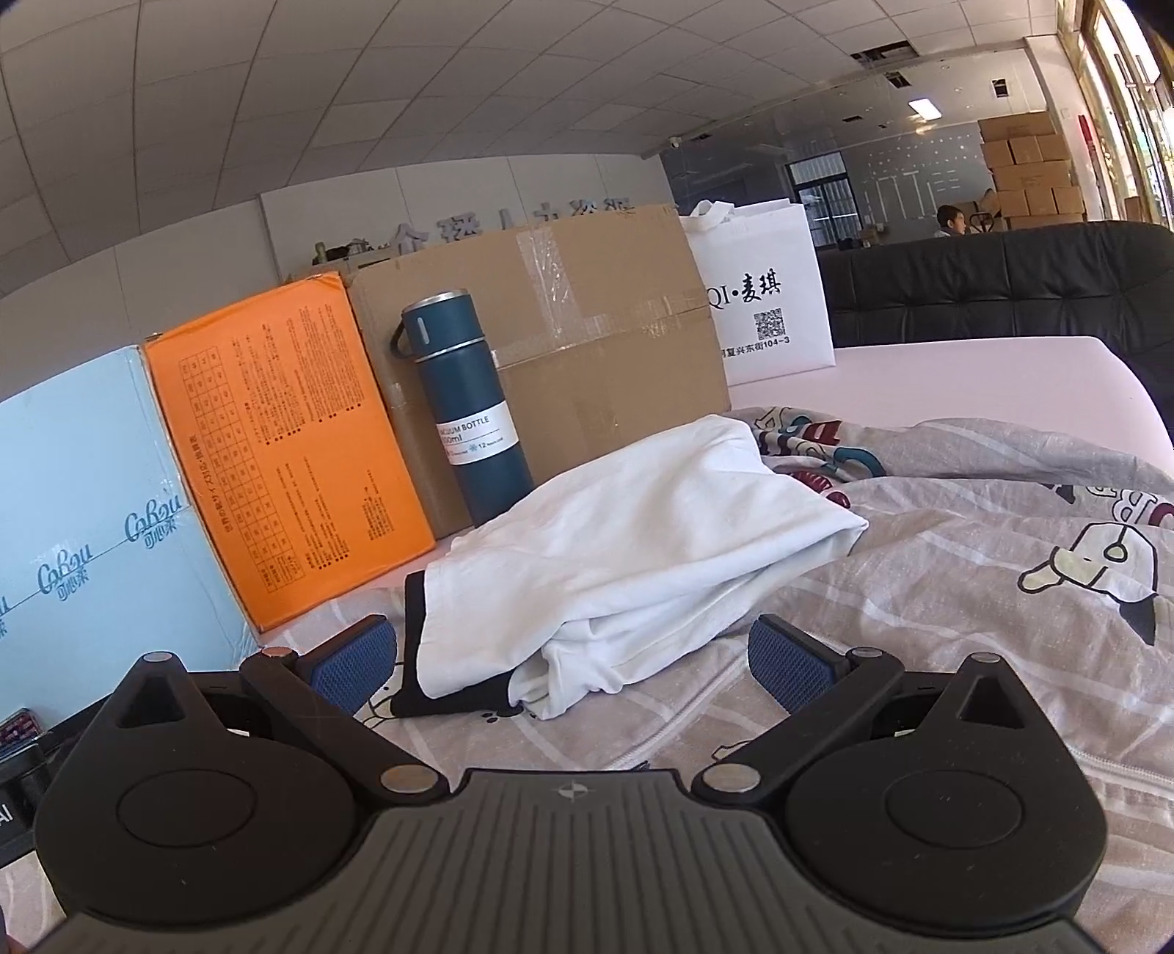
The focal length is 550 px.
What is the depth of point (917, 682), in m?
0.08
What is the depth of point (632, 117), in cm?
416.6
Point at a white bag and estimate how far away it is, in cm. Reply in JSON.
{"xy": [756, 253], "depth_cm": 69.2}
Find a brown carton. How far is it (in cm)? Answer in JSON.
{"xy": [593, 310], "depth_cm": 58.1}
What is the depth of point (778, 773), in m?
0.06
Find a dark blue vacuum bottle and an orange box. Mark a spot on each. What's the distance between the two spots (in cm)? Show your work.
Dark blue vacuum bottle: pixel (450, 352), depth ≈ 43.6 cm
Orange box: pixel (287, 452), depth ≈ 44.4 cm
Gap in the image plane ≈ 17.2 cm
Depth gap = 44.4 − 43.6 = 0.8 cm
Straight-line distance = √(gap in the image plane² + depth gap²) = √(17.2² + 0.8²) = 17.2 cm
